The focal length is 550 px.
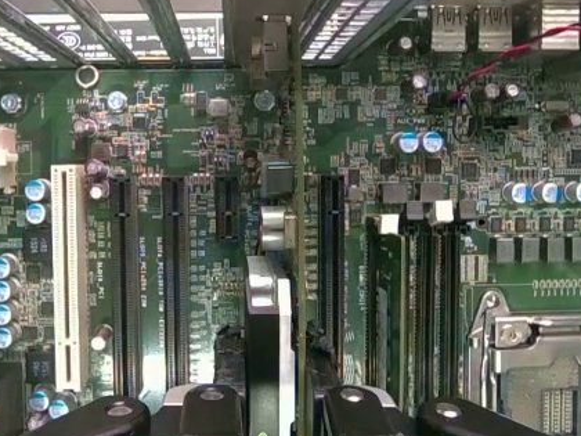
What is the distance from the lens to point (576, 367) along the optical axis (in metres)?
0.236

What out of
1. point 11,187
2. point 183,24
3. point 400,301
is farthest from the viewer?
point 400,301

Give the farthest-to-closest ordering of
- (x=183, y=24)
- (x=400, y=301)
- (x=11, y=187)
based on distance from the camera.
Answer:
(x=400, y=301)
(x=11, y=187)
(x=183, y=24)

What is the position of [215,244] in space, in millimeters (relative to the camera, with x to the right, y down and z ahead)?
(-30, 10, 217)

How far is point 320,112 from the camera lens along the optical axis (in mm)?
217

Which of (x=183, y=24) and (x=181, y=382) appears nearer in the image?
(x=183, y=24)

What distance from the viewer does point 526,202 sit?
0.230 metres

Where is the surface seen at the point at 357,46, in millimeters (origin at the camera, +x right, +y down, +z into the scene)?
(23, -58, 183)

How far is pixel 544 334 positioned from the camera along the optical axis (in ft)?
0.763

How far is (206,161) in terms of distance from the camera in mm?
214

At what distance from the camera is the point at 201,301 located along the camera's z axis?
0.219 metres

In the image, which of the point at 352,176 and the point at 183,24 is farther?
the point at 352,176

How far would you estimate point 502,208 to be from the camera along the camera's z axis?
229 millimetres

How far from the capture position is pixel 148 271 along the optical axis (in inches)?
8.47

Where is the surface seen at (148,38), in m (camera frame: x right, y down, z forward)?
(-0.045, -0.057, 0.167)

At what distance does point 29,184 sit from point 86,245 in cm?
3.2

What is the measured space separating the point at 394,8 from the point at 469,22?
0.087m

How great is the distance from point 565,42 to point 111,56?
162mm

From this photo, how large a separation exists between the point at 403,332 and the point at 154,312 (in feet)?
0.328

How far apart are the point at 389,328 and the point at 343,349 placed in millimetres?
20

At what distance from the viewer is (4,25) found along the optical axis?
0.464 ft

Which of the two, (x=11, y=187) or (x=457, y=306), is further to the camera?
(x=457, y=306)

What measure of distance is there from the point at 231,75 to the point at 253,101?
1.4cm
